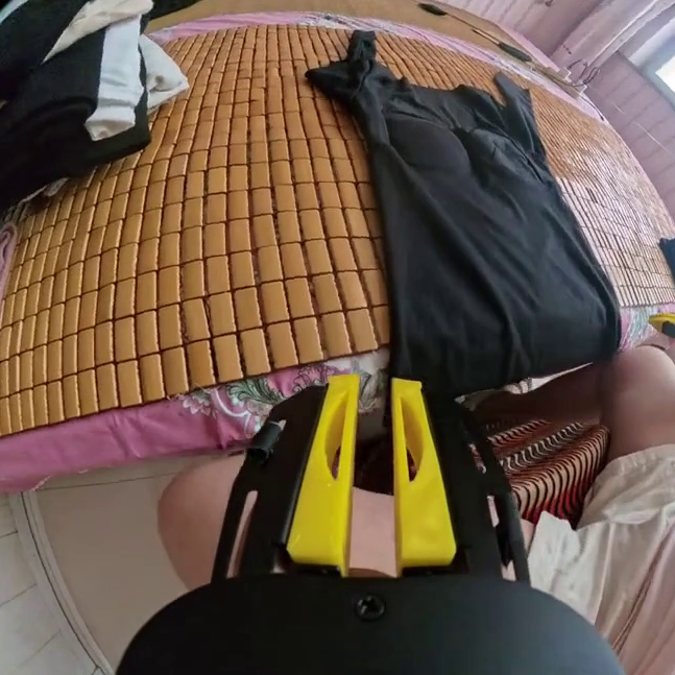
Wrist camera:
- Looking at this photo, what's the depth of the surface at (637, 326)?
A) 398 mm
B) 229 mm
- A
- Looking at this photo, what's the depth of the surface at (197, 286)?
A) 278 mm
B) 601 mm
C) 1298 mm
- A
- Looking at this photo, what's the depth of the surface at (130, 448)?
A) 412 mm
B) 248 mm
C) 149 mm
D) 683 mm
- B
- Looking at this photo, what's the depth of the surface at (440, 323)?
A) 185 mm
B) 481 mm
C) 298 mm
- C
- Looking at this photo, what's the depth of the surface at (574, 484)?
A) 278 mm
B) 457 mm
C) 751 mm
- A
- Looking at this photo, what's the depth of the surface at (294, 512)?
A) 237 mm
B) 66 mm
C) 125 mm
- B
